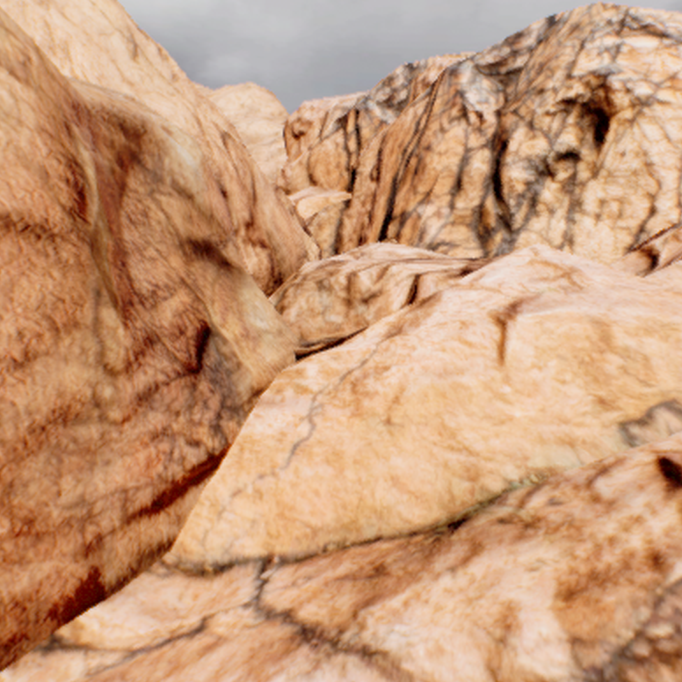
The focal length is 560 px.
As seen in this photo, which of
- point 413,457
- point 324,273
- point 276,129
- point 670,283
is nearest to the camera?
point 413,457

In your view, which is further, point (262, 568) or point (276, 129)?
point (276, 129)

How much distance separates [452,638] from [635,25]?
21.9 m

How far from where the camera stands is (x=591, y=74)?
18389mm

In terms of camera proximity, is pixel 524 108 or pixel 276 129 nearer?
pixel 524 108

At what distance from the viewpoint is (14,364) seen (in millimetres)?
5653

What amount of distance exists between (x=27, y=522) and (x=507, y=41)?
26.1 metres

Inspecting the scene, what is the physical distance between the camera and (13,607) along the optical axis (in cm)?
631

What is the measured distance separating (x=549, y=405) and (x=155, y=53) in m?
12.9

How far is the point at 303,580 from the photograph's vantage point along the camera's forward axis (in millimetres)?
6618

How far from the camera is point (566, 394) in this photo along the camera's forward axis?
7.30m

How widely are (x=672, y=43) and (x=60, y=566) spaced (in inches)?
869

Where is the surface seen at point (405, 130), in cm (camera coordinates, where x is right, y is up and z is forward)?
(330, 1064, 2717)

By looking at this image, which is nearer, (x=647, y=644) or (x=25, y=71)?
(x=647, y=644)

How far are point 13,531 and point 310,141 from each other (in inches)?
1634

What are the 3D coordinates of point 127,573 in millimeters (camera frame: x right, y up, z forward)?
(-2471, -2707, 7330)

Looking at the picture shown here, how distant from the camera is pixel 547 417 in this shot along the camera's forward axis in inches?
283

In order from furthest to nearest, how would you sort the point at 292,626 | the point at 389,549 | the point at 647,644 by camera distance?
the point at 389,549, the point at 292,626, the point at 647,644

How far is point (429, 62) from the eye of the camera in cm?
3657

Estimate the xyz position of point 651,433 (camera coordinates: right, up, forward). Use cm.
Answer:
(390, -113, 677)

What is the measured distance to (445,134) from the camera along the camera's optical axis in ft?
73.7

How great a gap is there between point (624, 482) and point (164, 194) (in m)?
7.48

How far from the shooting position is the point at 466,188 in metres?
20.9
